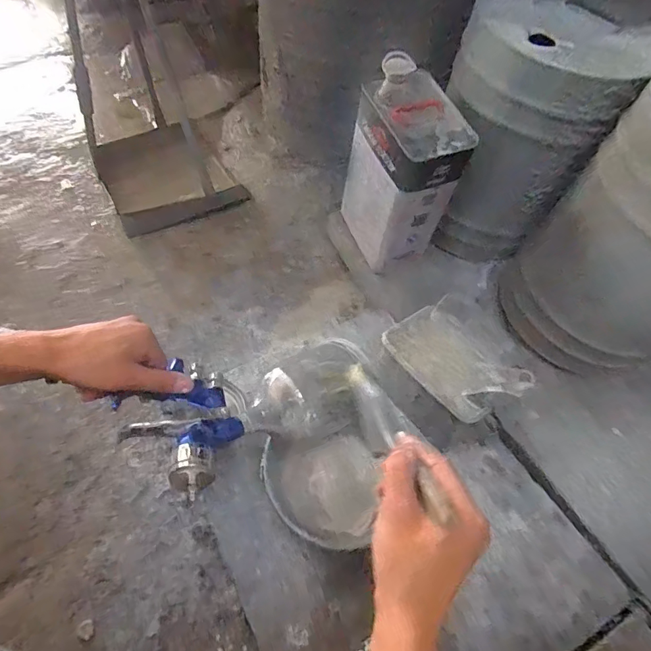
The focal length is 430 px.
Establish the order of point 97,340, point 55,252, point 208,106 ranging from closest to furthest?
point 97,340
point 55,252
point 208,106

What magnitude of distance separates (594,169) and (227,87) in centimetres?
101.0

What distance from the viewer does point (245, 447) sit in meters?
0.557

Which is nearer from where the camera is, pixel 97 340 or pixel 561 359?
pixel 97 340

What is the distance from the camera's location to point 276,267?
34.32 inches

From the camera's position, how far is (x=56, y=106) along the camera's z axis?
121.8cm

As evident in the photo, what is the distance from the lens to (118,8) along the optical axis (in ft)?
4.055

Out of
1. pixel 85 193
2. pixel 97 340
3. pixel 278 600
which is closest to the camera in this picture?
pixel 97 340

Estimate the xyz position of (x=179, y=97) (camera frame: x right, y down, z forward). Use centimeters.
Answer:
(-42.0, -64.9, 120.7)

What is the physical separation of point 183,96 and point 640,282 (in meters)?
1.190

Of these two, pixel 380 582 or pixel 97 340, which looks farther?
pixel 97 340

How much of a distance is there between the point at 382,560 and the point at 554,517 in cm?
36.4

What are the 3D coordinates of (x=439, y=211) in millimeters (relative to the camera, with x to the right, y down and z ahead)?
(170, -172, 663)

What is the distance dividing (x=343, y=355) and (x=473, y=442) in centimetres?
26.5

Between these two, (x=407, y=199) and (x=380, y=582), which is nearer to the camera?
(x=380, y=582)

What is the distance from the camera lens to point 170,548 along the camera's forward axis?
21.85 inches

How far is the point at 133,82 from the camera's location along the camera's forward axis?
1.171 meters

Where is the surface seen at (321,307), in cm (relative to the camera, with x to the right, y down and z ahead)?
(-1.0, -3.4, 81.4)

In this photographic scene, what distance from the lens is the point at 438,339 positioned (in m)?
0.577

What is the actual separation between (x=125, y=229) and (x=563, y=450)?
0.858 m

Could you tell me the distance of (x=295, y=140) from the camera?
994 millimetres

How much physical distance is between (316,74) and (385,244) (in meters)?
0.434

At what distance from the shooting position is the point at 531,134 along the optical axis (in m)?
0.600
